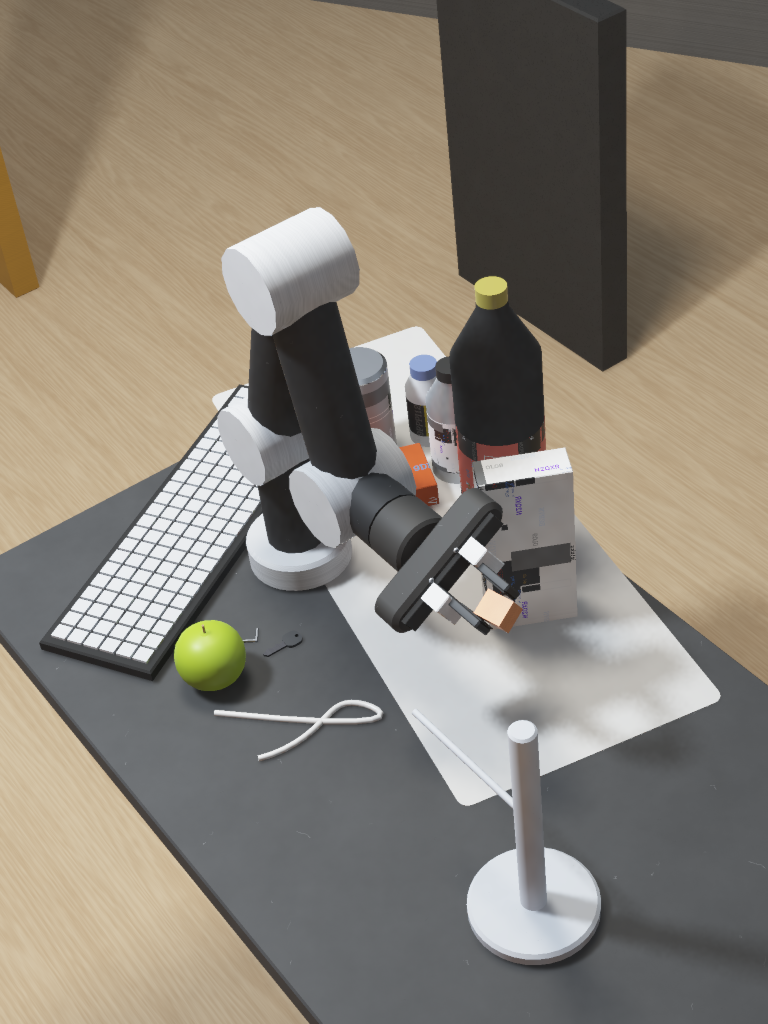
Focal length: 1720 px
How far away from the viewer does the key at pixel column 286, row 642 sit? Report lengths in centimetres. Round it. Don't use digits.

one hundred seventy centimetres

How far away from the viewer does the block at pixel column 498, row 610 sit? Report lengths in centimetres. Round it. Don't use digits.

one hundred forty-six centimetres

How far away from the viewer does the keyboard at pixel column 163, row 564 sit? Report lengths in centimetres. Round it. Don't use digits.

one hundred seventy-eight centimetres

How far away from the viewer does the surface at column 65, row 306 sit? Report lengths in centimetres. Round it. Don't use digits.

three hundred forty-seven centimetres

